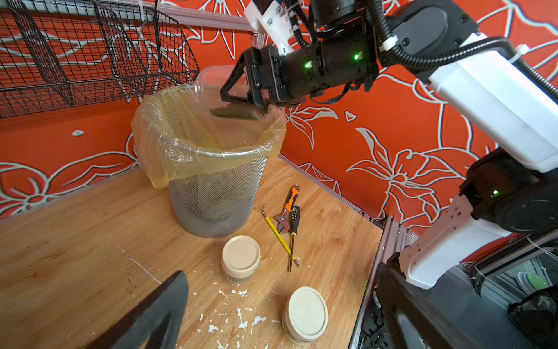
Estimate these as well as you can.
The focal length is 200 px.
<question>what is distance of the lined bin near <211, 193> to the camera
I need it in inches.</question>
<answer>about 16.0in</answer>
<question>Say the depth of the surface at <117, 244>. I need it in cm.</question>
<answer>about 44.2cm</answer>
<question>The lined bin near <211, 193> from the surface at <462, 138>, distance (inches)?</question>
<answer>about 26.4in</answer>
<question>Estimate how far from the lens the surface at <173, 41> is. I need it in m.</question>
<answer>about 0.522m</answer>
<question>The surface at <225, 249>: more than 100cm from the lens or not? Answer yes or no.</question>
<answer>no</answer>
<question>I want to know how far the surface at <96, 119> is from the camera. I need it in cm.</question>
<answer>about 48.1cm</answer>
